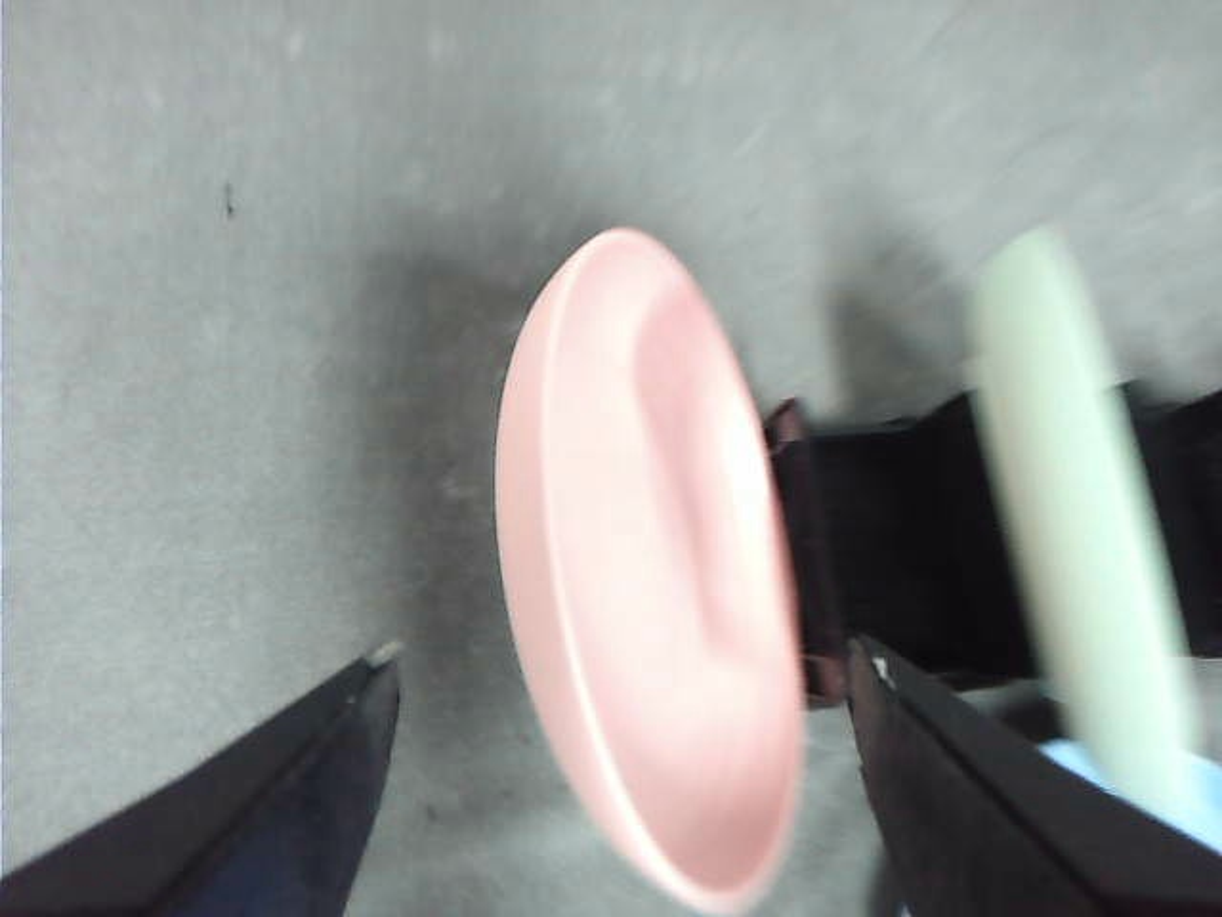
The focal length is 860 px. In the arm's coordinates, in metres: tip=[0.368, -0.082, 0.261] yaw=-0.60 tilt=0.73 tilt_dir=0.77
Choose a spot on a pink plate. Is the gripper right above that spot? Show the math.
Pink plate: at (650, 554)
Where the gripper would land: (573, 708)
Gap right in the picture ≈ 0.036 m
Gap up in the picture ≈ 0.057 m
Picture right, in the arm's axes = (cos(yaw), sin(yaw)) = (cos(-0.60), sin(-0.60)) = (0.825, -0.565)
Picture up, in the arm's axes = (-sin(yaw), cos(yaw)) = (0.565, 0.825)
Move = gap right × picture right + gap up × picture up = 0.036 × (0.825, -0.565) + 0.057 × (0.565, 0.825) = (0.062, 0.027) m
Target = tip + move = (0.368, -0.082) + (0.062, 0.027) = (0.430, -0.055) m
Distance to move = √(0.062² + 0.027²) = 0.068 m
Lined up (within 0.02 m)? 0.068 ≥ 0.02, so no
